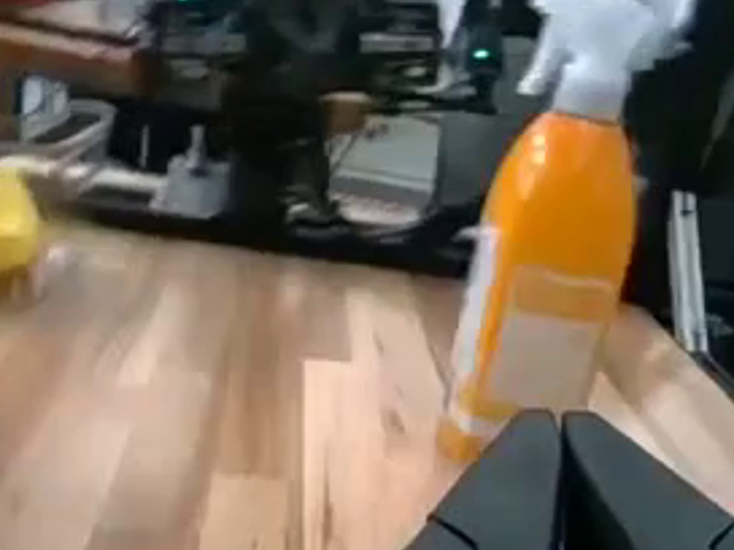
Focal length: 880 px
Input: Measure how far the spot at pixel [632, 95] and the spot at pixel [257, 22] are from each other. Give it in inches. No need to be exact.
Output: 14 inches.
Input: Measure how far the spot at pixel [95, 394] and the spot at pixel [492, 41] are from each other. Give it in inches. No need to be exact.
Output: 62 inches.
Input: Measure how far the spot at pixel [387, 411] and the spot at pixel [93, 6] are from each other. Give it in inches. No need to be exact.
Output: 77 inches.
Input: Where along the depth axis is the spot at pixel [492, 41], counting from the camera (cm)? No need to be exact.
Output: 188 centimetres.
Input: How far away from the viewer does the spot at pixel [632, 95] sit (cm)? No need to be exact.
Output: 74 centimetres.
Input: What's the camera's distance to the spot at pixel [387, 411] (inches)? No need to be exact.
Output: 20 inches.
